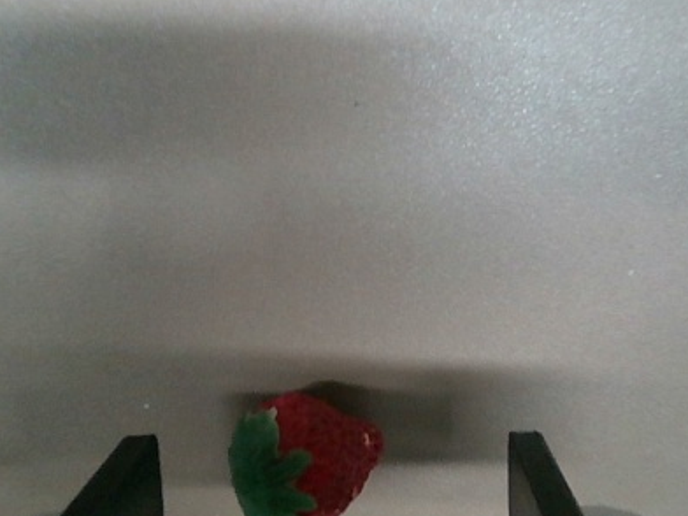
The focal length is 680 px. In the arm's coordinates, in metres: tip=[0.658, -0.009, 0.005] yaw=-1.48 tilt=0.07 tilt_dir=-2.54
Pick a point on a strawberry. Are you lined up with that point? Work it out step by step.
Strawberry: pixel (302, 458)
Where the gripper would land: (335, 455)
Offset right in the image ~ -0.008 m
Offset up in the image ~ 0.004 m
Image right, in the arm's axes = (cos(yaw), sin(yaw)) = (cos(-1.48), sin(-1.48)) = (0.091, -0.996)
Image up, in the arm's axes = (-sin(yaw), cos(yaw)) = (0.996, 0.091)
Move = offset right * image right + offset up * image up = -0.008 * (0.091, -0.996) + 0.004 * (0.996, 0.091) = (0.003, 0.008) m
Goal = tip + move = (0.658, -0.009) + (0.003, 0.008) = (0.661, -0.001) m
Distance to move = sqrt(0.003**2 + 0.008**2) = 0.009 m
Lined up (within 0.02 m)? 0.009 < 0.02, so yes
